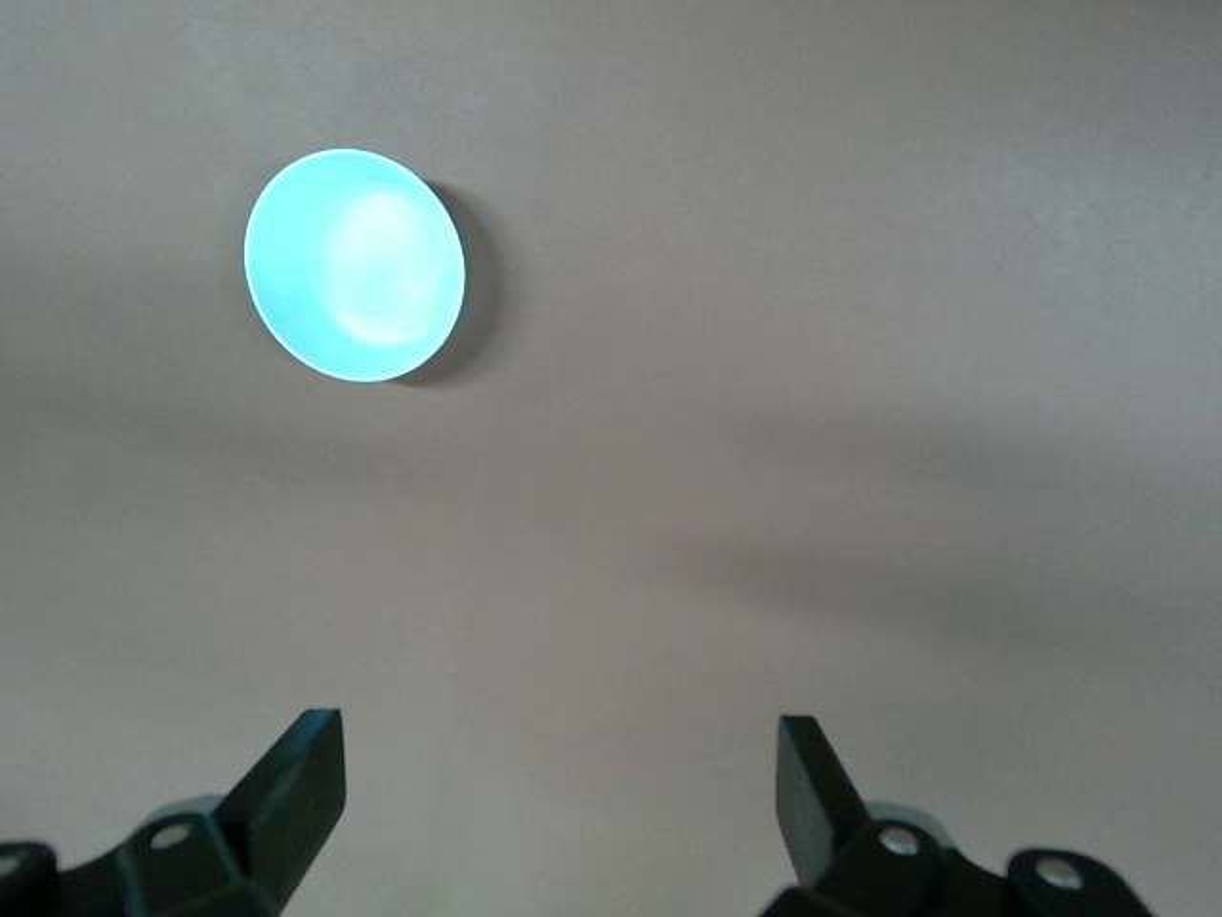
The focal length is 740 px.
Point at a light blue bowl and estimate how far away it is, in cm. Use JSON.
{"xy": [354, 249], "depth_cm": 42.6}
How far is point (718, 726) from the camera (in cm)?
50.8
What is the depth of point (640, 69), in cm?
39.4
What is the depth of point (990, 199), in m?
0.401
